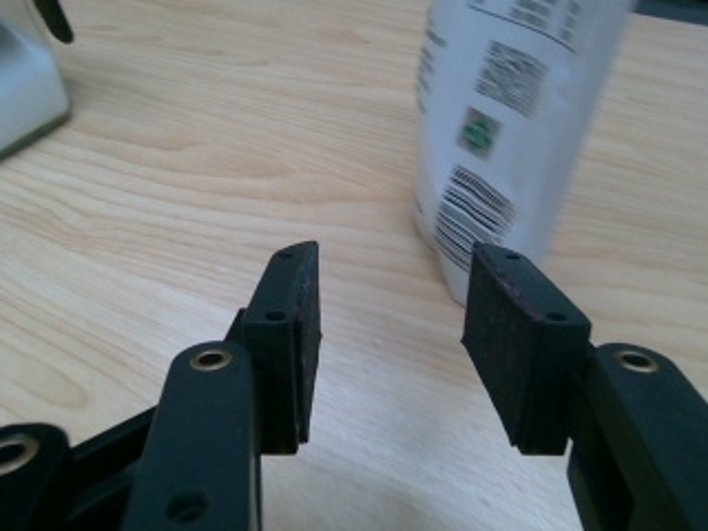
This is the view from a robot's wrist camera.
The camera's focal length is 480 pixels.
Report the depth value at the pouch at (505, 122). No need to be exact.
13 cm
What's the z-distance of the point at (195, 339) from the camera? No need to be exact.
16 cm
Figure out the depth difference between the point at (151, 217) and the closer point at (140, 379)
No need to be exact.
5 cm
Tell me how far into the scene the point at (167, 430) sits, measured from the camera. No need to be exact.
6 cm
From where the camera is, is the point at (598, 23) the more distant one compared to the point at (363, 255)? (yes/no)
no
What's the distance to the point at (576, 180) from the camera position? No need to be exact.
23 cm
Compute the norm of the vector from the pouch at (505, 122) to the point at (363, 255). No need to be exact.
8 cm
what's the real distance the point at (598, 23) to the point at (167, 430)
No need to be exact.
12 cm
